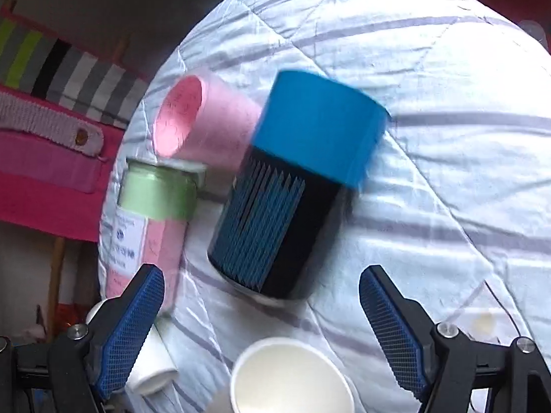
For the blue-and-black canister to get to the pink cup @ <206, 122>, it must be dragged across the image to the left.
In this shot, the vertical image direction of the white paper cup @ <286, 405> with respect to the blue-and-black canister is down.
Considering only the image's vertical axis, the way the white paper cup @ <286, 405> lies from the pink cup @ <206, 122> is down.
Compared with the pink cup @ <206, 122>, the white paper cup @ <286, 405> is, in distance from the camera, closer.
